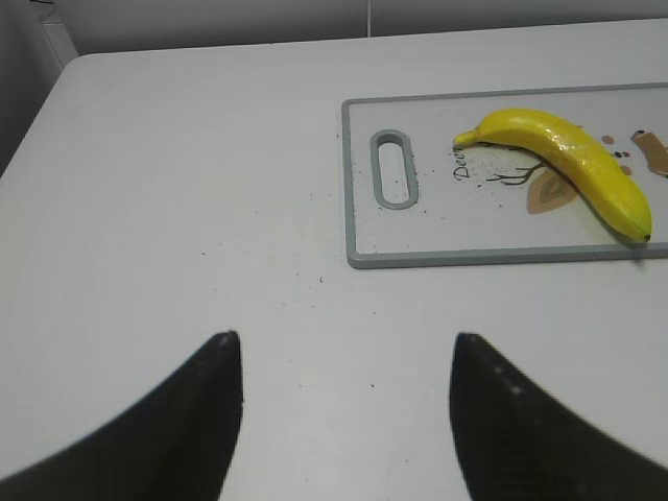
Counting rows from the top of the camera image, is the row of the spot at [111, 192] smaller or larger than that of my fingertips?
Smaller.
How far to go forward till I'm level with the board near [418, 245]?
About 29.6 cm.
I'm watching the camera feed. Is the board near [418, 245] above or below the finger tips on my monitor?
Above.
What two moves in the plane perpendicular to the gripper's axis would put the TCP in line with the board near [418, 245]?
Right 6.3 cm, down 8.6 cm.
